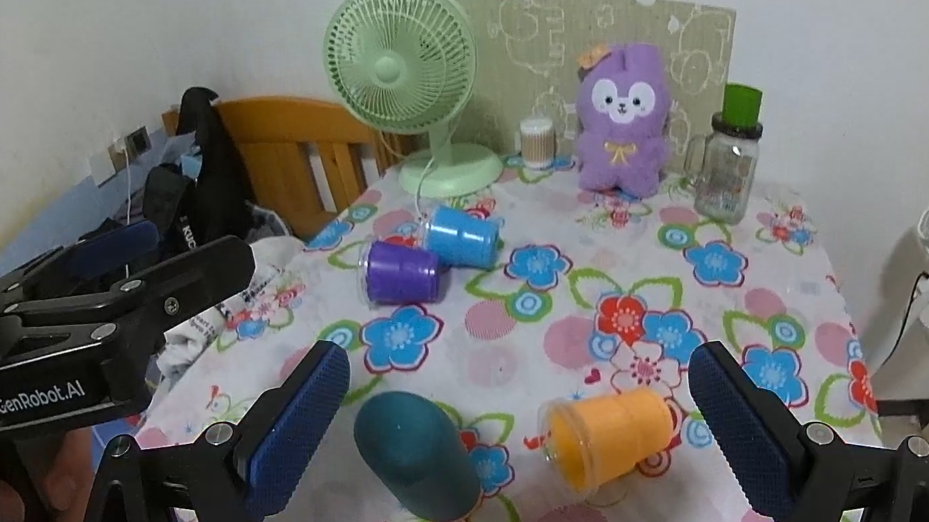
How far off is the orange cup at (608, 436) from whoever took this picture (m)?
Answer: 0.234 m.
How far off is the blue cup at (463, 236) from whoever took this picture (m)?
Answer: 0.447 m.
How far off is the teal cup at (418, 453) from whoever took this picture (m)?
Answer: 0.188 m.
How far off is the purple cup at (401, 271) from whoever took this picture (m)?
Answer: 0.404 m.
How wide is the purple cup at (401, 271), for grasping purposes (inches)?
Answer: 3.1 in.
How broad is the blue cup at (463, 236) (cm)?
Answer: 8.3 cm.
